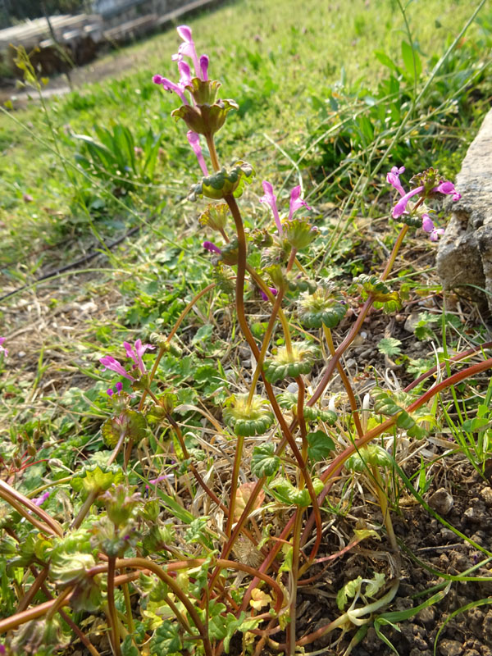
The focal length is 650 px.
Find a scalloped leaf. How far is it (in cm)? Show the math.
Pixel: (97, 478)
Edges: (70, 484), (122, 472)
Apparent size = √((122 - 70)² + (484 - 472)²) = 53 px
Actual size ≈ 1.6 cm
Depth = focal length · actual size / apparent size = 650 · 1.6 / 53 = 19.6 cm
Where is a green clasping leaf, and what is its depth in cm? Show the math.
Pixel: (248, 415)
Edges: (224, 408), (272, 422)
Apparent size = √((272 - 224)² + (422 - 408)²) = 50 px
Actual size ≈ 1.6 cm
Depth = focal length · actual size / apparent size = 650 · 1.6 / 50 = 20.8 cm
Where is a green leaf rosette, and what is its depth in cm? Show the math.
Pixel: (224, 182)
Edges: (188, 197), (253, 170)
Apparent size = √((253 - 188)² + (197 - 170)²) = 70 px
Actual size ≈ 2.0 cm
Depth = focal length · actual size / apparent size = 650 · 2.0 / 70 = 18.6 cm
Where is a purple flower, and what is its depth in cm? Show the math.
Pixel: (412, 193)
Edges: (386, 180), (460, 194)
Apparent size = √((460 - 386)² + (194 - 180)²) = 75 px
Actual size ≈ 2.6 cm
Depth = focal length · actual size / apparent size = 650 · 2.6 / 75 = 22.5 cm
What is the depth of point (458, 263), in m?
0.31
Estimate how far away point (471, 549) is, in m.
0.24
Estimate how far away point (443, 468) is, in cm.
26.5
